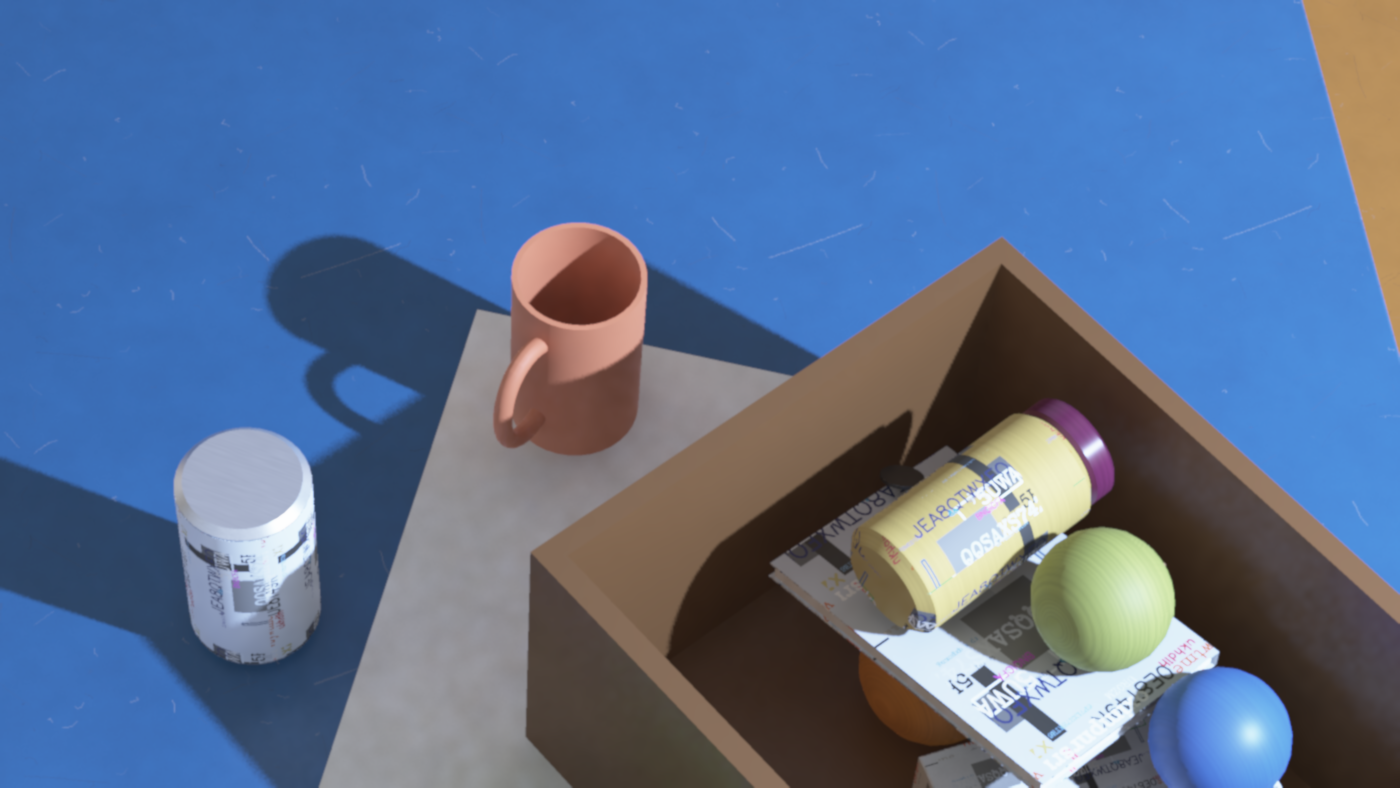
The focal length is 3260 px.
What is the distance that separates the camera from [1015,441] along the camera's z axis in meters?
1.560

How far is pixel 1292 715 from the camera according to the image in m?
1.615

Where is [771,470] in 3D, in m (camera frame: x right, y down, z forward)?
(0.035, 0.037, 1.588)

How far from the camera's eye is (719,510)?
62.12 inches

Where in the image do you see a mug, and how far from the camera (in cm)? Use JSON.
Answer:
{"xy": [568, 364], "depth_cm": 166.8}

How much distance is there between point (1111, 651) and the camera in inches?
59.70

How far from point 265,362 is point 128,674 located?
0.204m

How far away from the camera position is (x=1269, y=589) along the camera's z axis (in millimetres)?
1572

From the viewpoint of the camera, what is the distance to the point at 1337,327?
1.815m

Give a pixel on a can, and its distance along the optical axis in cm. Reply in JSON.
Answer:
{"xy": [248, 544], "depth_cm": 155.5}

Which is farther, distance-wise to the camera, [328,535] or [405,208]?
[405,208]

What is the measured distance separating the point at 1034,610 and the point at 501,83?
0.523m

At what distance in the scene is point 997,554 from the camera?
60.73 inches

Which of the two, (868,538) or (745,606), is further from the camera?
(745,606)

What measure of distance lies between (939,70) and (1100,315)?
195 mm

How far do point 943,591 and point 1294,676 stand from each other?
0.635 feet

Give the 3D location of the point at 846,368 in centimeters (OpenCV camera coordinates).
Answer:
(7.0, -1.2, 156.8)

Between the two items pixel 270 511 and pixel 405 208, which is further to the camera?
pixel 405 208

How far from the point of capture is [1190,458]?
156.6cm
